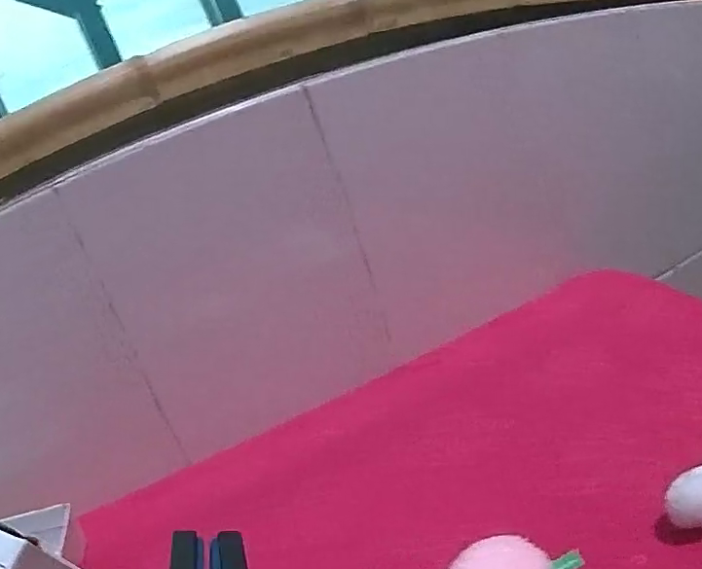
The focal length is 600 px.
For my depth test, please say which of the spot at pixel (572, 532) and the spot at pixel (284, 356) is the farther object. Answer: The spot at pixel (284, 356)
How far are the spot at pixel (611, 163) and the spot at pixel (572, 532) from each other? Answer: About 0.400 meters
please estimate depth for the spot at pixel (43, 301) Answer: About 0.391 meters
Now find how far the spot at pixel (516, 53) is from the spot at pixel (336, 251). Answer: About 0.253 meters
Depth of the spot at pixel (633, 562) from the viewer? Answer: About 0.275 meters
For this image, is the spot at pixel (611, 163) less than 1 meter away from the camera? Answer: Yes
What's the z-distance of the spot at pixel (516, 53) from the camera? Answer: About 0.504 meters
